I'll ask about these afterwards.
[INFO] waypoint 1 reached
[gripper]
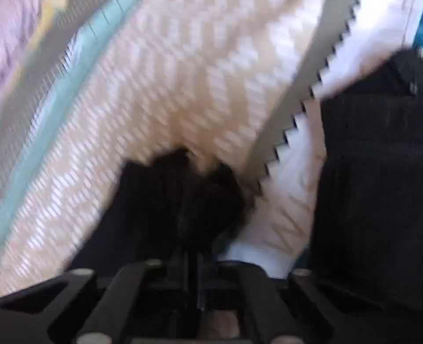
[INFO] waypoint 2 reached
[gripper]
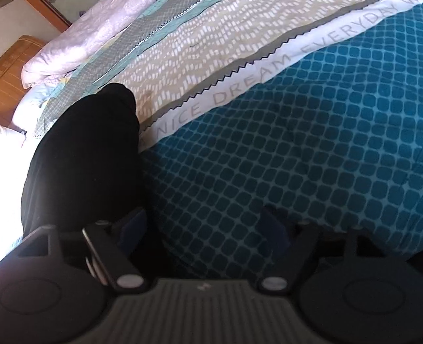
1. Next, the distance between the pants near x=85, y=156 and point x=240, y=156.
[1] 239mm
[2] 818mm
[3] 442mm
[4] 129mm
[4] 129mm
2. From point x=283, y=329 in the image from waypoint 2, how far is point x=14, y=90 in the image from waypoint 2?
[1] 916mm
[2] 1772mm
[2] 1772mm
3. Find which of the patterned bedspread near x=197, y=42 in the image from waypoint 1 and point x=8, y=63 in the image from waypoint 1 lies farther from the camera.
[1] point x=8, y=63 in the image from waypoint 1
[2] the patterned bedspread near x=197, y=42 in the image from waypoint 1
[1] point x=8, y=63 in the image from waypoint 1
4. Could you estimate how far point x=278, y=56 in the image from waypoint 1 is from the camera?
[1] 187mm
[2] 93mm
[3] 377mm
[1] 187mm
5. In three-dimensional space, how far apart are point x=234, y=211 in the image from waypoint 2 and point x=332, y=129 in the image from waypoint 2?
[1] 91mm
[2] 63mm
[1] 91mm
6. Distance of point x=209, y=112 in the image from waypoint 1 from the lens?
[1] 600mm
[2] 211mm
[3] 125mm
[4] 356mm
[2] 211mm
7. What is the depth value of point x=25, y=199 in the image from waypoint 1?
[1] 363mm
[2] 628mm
[1] 363mm
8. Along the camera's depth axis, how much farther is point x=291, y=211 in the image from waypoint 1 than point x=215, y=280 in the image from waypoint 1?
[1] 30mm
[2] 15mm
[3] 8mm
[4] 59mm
[4] 59mm
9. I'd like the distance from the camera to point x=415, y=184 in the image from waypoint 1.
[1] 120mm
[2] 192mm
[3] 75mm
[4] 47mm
[1] 120mm
